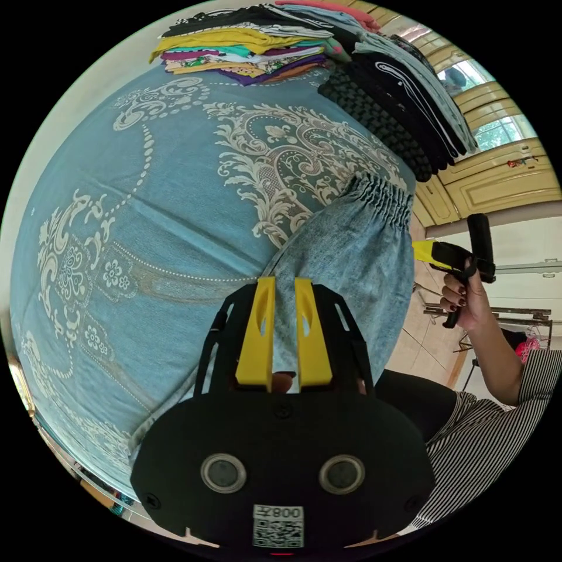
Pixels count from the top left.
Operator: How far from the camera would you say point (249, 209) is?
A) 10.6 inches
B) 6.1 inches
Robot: A
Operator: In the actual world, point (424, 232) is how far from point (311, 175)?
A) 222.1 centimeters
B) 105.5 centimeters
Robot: A
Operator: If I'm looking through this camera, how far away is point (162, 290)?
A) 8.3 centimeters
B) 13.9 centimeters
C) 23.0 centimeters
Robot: C
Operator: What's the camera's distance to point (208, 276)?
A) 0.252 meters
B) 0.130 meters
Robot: A
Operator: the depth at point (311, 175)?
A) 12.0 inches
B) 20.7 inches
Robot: A
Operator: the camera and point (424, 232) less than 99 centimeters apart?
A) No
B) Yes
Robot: A
